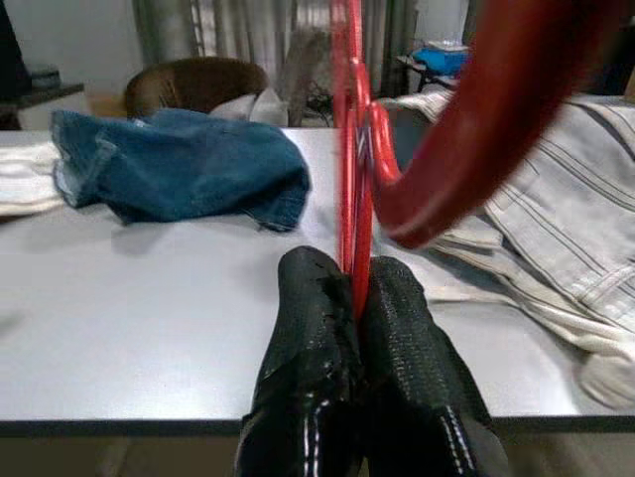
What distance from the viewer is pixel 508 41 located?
0.185ft

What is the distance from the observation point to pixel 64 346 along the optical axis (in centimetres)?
28.4

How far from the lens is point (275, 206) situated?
0.432 meters

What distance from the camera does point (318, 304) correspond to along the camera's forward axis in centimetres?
6.7

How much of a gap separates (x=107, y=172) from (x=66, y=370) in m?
0.221

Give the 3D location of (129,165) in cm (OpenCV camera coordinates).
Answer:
(-20.4, -7.4, 43.0)

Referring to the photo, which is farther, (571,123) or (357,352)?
(571,123)

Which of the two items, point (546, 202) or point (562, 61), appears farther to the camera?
point (546, 202)

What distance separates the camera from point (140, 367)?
0.879 feet

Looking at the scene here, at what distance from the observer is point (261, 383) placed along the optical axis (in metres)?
0.061

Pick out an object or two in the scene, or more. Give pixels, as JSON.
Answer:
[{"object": "red hanger", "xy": [347, 148]}]

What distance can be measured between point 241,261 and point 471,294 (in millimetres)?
206

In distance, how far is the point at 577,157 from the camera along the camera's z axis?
0.314 m

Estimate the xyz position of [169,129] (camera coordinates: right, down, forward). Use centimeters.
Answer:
(-19.6, -13.6, 52.2)

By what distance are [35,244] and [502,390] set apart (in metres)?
0.442

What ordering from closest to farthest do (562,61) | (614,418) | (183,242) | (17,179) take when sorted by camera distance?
1. (562,61)
2. (614,418)
3. (183,242)
4. (17,179)

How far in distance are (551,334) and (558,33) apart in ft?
0.941

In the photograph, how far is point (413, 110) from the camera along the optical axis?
1.088 feet
